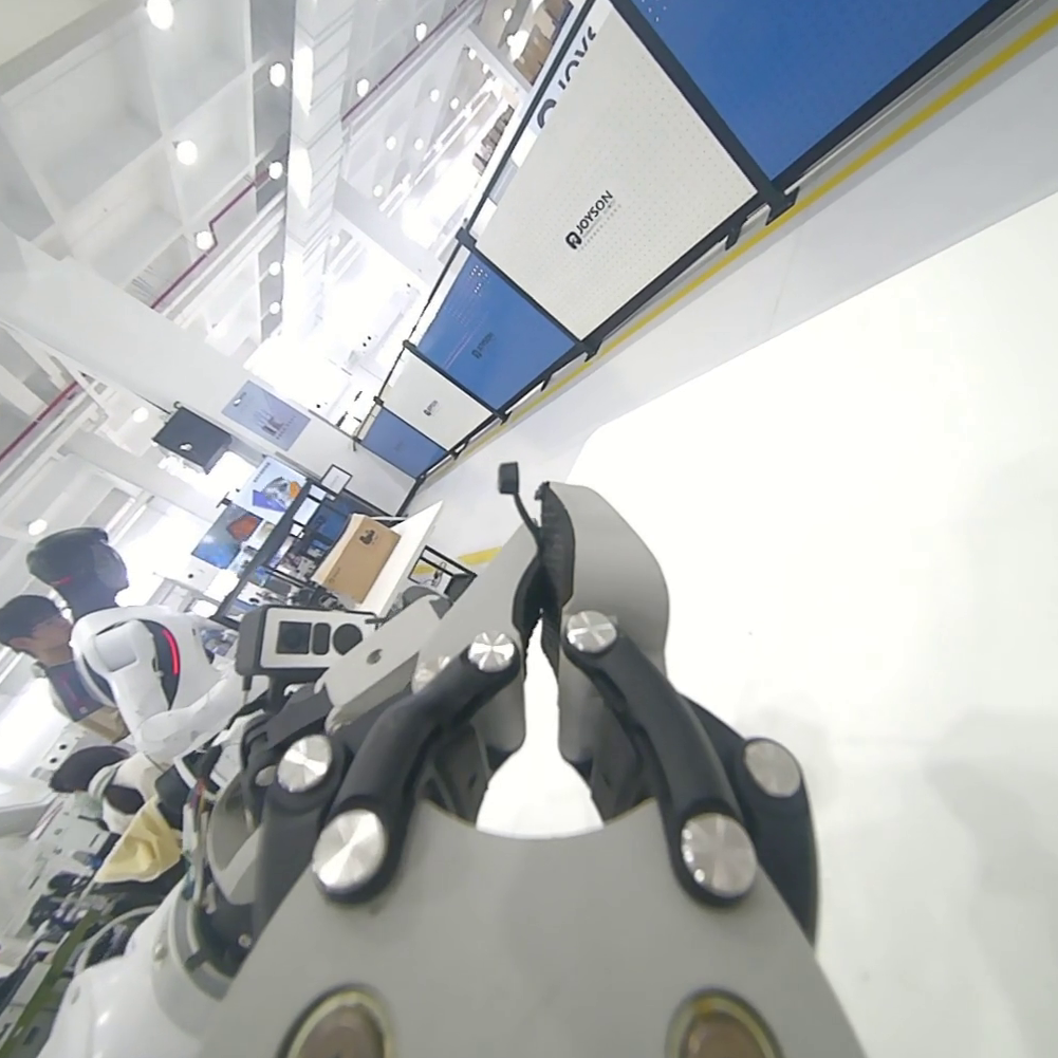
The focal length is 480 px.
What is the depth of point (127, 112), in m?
3.275
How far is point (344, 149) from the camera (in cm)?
455.9
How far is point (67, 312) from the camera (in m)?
3.154
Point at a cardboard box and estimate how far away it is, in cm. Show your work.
Position in the image: (363, 550)
Opposite edges: (336, 593), (377, 522)
Size in pixels = sqrt((377 - 336)^2 + (593 - 522)^2) = 82 px
True size: about 29.9 cm
Depth = focal length * true size / size in pixels = 480 * 29.9 / 82 = 175.0 cm
